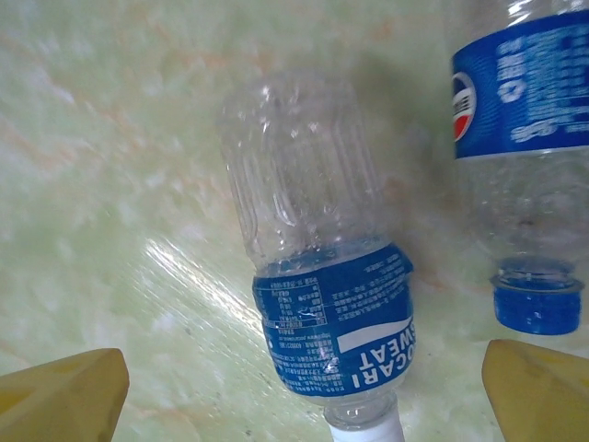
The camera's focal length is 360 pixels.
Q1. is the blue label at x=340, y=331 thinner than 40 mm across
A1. nope

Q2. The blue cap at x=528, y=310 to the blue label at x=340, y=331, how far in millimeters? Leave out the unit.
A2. 76

